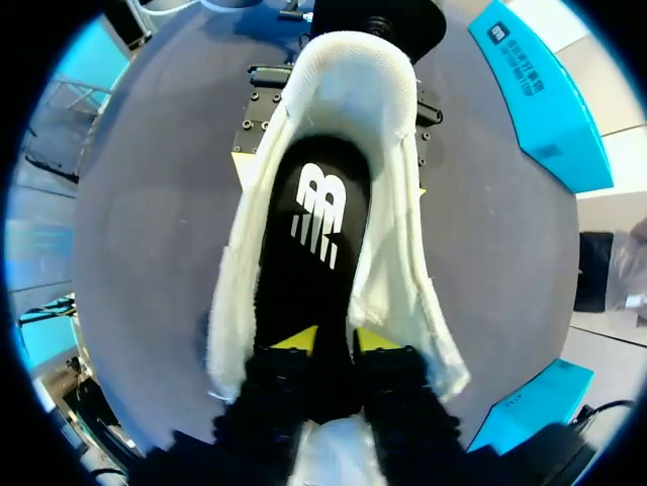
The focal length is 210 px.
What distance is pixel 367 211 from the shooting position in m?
0.13

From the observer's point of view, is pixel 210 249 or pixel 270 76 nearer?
pixel 270 76

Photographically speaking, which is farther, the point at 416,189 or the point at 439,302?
the point at 439,302

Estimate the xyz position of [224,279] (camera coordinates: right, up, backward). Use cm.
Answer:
(-3.8, -1.0, -6.4)

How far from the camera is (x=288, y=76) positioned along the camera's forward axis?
0.10 m

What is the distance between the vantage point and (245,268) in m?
0.07

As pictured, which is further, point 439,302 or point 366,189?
point 439,302

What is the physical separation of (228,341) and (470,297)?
0.21m

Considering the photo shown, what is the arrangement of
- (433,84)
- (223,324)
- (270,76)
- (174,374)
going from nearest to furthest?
(223,324), (270,76), (174,374), (433,84)

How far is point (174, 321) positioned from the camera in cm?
14.1

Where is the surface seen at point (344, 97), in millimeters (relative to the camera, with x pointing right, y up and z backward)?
(3, 65, -74)

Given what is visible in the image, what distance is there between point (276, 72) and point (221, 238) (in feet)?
0.41

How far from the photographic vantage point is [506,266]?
19.5 cm

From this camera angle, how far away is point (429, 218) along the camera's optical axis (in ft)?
0.58

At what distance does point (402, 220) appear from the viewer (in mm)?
83

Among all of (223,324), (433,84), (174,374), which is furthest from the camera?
(433,84)

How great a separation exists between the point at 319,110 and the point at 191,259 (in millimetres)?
146

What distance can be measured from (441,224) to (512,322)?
0.606ft

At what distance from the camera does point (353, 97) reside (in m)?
0.07

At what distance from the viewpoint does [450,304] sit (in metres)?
0.18

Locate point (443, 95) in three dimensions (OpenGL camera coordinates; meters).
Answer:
(0.126, 0.183, -0.182)

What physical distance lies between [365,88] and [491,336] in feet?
0.91

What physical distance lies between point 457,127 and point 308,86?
0.20 meters
